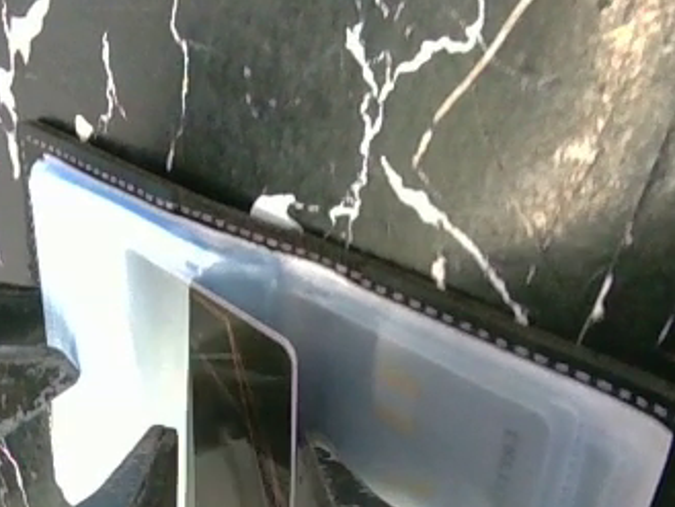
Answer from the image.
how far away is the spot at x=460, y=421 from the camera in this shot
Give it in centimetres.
The spot at x=460, y=421 sits about 12.3 centimetres away.
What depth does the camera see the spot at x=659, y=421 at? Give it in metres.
Somewhere near 0.106 metres.
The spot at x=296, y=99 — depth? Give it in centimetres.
About 13.3 centimetres from the camera.
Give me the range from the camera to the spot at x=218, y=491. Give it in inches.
Around 6.1 inches.
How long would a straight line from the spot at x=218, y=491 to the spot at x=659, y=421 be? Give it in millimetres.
approx 86 millimetres
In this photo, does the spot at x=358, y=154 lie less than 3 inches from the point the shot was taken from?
no
